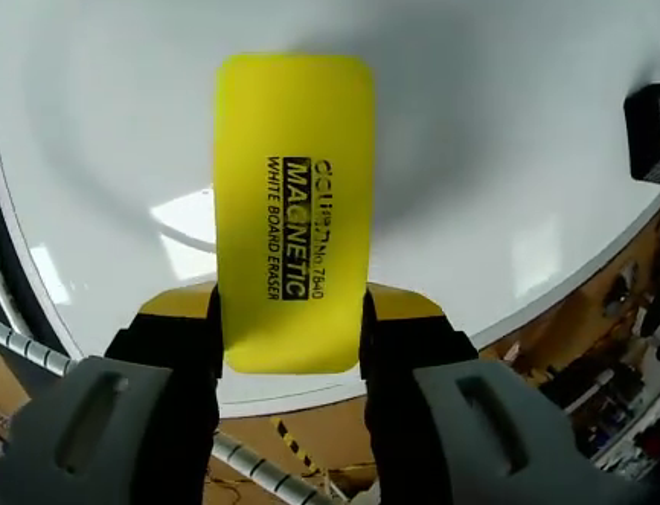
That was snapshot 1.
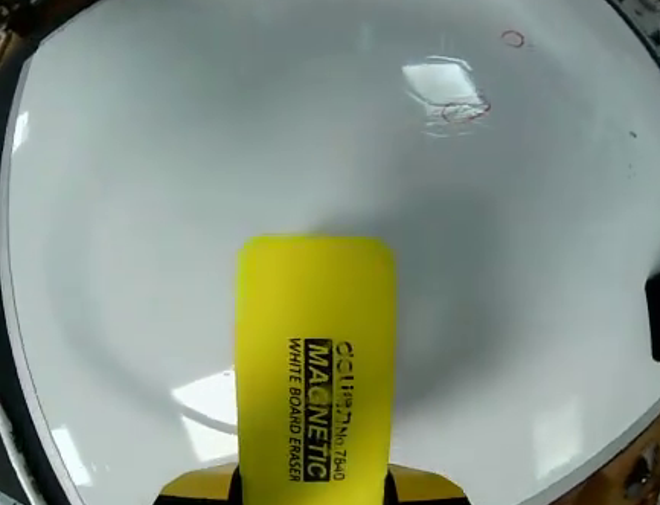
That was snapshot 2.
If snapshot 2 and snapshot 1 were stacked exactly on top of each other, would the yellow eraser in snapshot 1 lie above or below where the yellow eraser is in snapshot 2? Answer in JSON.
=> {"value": "above"}
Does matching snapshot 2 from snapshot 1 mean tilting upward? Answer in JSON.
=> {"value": "yes"}
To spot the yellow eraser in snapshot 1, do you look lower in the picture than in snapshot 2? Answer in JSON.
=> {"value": "no"}
